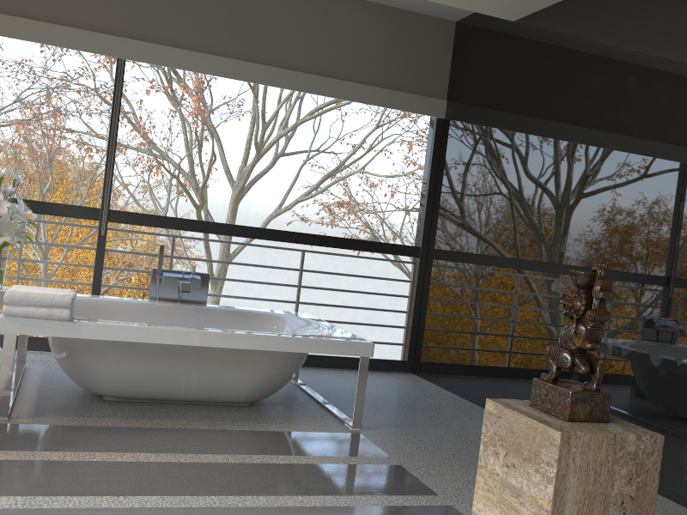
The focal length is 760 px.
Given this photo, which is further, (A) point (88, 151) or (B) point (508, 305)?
(A) point (88, 151)

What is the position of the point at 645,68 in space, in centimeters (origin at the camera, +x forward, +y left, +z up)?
(416, -165, 103)

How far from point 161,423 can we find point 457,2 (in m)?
3.40

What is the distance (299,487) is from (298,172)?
1653 cm

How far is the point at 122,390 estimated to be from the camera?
4229mm

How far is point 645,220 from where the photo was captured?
4.03 m

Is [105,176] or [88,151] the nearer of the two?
[105,176]

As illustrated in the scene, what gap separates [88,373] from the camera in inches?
163

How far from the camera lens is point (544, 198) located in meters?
4.93

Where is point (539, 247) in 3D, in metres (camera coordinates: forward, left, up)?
(4.92, -1.27, 0.06)

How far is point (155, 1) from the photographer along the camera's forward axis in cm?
561

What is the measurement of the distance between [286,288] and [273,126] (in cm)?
1127

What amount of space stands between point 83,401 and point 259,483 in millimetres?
1513

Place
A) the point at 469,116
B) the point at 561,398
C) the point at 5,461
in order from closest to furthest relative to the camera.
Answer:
the point at 561,398 → the point at 5,461 → the point at 469,116

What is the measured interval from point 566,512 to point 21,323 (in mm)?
2880

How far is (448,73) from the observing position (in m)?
6.43

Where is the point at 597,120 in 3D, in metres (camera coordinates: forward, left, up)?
(4.50, -1.50, 0.81)

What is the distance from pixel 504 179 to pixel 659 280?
1.74m

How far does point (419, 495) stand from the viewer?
10.8 feet

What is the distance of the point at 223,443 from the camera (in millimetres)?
3736

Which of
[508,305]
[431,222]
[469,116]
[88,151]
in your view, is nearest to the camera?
[508,305]

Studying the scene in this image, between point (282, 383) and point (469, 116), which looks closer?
point (282, 383)

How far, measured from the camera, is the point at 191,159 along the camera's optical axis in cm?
1685
